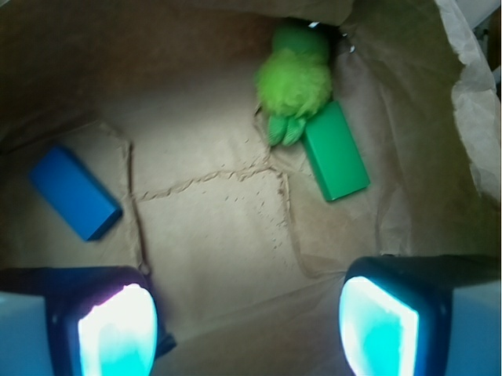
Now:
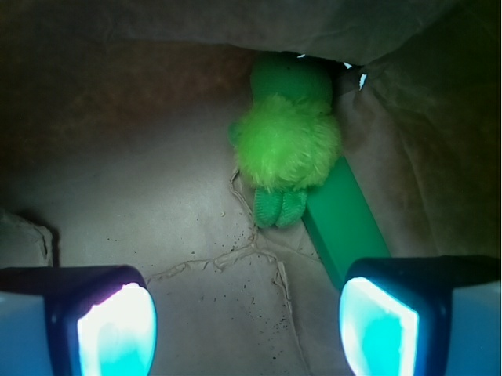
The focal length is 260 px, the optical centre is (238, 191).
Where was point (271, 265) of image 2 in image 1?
[278, 179]
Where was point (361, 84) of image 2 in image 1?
[352, 48]
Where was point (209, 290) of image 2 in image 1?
[232, 191]
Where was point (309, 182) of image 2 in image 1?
[305, 109]
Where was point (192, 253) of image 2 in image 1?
[222, 165]
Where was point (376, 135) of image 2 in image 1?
[363, 86]
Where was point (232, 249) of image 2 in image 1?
[251, 165]
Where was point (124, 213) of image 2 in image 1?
[178, 134]
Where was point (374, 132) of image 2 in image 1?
[362, 84]
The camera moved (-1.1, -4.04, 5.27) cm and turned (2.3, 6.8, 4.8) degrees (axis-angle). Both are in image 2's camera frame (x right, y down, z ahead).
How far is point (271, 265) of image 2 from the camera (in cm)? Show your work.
Same point in image 1: (278, 179)
Lens distortion: small
Corrected for the turn = (278, 179) rotated by (-2.3, -6.8, -4.8) degrees = (246, 188)
Disparity in y = 188 - 265 = -77 px
Pixels from centre = 188 - 191 = -3 px
Depth = (focal length × move down - pixels from centre × move ahead) / disparity = (260 × (-4.04) - (-3) × 5.27) / (-77) = (-1050.4 - (-15.81)) / (-77) = -1034.59 / (-77) = 13.4 cm
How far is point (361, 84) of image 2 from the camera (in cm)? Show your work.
Same point in image 1: (352, 48)
Lens distortion: too large to triangulate
Estimated depth ≈ 11.6 cm
